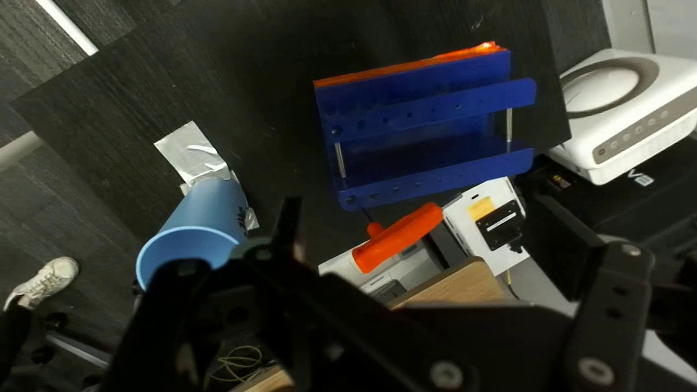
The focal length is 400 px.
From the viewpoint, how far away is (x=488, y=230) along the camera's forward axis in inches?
46.03

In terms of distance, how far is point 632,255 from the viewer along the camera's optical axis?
0.341 ft

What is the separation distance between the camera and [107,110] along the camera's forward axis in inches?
15.23

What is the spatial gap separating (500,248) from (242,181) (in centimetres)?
96.9

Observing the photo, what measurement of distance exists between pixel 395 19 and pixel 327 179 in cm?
17.8

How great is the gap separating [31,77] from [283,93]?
1.157 meters

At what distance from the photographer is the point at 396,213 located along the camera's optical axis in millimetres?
473

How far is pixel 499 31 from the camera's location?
0.405 m

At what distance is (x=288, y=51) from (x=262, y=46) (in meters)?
0.025

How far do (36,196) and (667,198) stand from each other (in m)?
1.863

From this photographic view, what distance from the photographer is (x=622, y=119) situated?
912 mm

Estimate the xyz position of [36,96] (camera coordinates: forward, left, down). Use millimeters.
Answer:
(374, 292, -94)

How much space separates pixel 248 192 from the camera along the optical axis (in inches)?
17.38

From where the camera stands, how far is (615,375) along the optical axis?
0.216 feet

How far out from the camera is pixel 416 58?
1.332 ft

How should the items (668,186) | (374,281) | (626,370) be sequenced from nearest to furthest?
(626,370) < (668,186) < (374,281)

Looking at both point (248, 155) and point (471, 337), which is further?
point (248, 155)

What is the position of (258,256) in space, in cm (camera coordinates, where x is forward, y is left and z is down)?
(11.0, 2.5, 1.6)

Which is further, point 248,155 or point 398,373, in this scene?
point 248,155

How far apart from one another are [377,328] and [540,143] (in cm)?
44.7

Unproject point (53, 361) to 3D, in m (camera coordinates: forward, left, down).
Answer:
(1.568, 1.160, 0.647)

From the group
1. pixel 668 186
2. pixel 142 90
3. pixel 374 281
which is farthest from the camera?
pixel 374 281

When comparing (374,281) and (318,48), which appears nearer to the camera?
(318,48)
